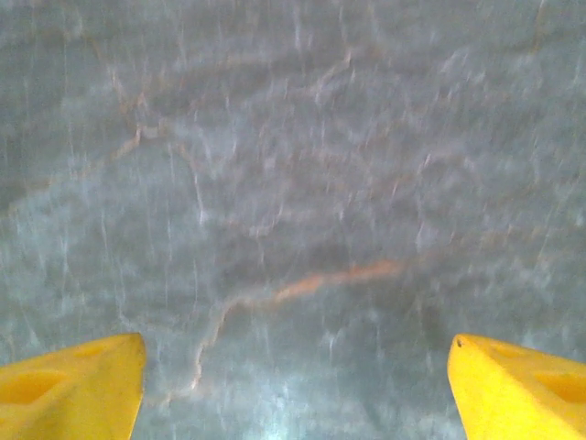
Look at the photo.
Question: what is distance of pixel (272, 271) to the camera
Reply in plain English.
Answer: That's 15.9 centimeters.

Question: How far does pixel (115, 101) sit from pixel (272, 271)? Reply in plain English.
Answer: Roughly 11.6 centimeters in a straight line.

Question: In this picture, how far from the camera is pixel (67, 337)? Reply in plain English.
Answer: Around 17.0 centimeters.

Question: Compute the norm of the vector from pixel (205, 258) to pixel (182, 139). Reply in plain English.
Answer: My estimate is 5.8 centimeters.

Question: How far is pixel (52, 249) from where the picture was taken? Reply in plain English.
Answer: It's about 17.5 centimeters away.

